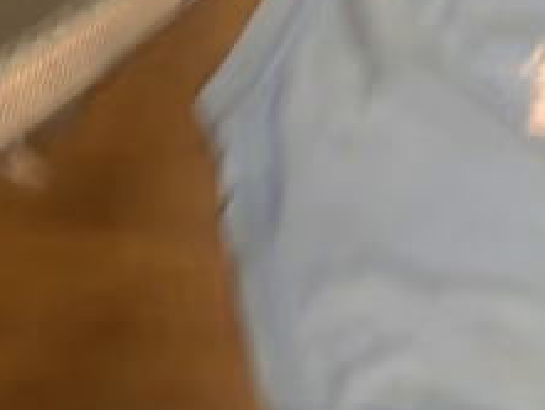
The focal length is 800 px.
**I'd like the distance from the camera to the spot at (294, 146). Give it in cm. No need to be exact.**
38

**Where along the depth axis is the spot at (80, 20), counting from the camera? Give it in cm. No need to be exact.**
30

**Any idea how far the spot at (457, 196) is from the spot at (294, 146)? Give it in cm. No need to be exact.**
8

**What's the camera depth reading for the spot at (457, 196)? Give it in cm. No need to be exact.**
38

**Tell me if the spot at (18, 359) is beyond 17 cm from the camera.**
yes

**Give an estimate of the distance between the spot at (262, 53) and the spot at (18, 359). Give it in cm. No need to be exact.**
18

